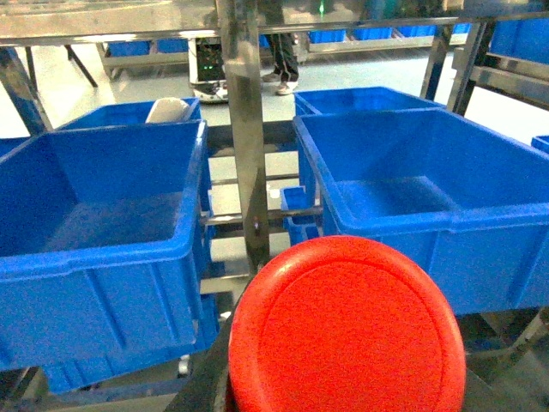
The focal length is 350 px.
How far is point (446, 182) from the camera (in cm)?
79.0
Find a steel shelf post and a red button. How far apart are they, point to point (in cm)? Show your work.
Steel shelf post: pixel (244, 129), depth ≈ 43.4 cm
Red button: pixel (347, 330), depth ≈ 6.4 cm
Difference in the image plane ≈ 13.9 cm
Depth difference = 43.4 - 6.4 = 37.0 cm
Total distance = sqrt(difference in the image plane^2 + depth difference^2) = sqrt(13.9^2 + 37.0^2) = 39.5 cm
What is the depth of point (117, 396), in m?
0.842
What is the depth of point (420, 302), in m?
0.065
